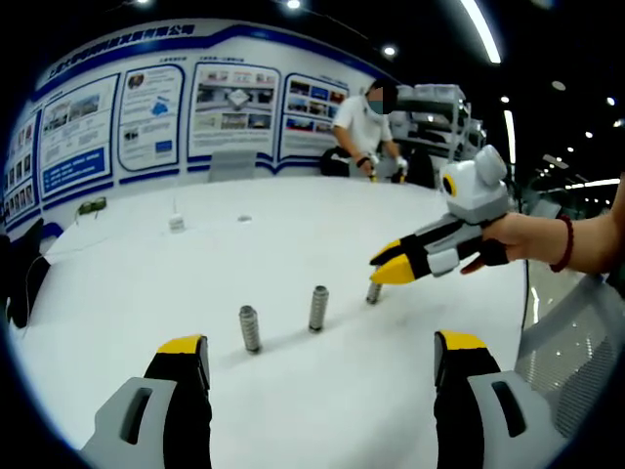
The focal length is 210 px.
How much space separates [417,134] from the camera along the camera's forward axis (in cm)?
203.6

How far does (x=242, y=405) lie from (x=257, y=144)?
7.582 feet

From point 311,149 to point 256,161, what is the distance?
2.409 feet

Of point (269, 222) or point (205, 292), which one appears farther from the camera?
point (269, 222)

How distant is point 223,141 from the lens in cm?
178.9

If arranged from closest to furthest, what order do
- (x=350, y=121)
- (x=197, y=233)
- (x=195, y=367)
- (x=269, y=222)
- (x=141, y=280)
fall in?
(x=195, y=367) < (x=141, y=280) < (x=197, y=233) < (x=269, y=222) < (x=350, y=121)

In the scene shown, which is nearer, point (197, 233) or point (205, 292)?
point (205, 292)

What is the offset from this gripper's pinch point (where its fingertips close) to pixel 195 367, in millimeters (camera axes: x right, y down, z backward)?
(-54, -5, 53)

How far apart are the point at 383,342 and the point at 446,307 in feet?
0.434

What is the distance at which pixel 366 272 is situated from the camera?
331mm

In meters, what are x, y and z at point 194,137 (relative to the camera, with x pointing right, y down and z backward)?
(-1.202, -1.001, -1.591)

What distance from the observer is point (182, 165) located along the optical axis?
5.375 feet

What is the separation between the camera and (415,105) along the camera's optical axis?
2068 mm

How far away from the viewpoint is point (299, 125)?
7.205 feet

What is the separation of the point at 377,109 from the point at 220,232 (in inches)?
56.65

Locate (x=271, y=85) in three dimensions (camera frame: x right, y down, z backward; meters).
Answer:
(-0.497, -1.684, -1.770)

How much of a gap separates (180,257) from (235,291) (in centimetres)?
14.8

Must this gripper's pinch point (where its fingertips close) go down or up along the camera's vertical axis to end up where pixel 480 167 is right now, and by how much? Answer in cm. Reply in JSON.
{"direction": "up", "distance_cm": 13.0}

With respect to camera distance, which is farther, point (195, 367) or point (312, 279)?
point (312, 279)

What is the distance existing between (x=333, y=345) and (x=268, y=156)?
2.299 m

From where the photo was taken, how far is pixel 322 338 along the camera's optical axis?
0.204 metres

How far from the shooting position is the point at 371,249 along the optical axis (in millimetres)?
410

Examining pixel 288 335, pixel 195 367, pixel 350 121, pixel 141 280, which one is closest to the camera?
pixel 195 367

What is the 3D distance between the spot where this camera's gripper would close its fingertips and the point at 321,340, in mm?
99

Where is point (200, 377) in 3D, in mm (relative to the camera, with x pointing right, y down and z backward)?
(-49, 58, -63)

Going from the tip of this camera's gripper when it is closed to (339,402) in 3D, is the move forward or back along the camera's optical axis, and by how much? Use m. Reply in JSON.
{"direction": "forward", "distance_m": 0.021}

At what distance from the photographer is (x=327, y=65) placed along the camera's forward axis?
77.90 inches
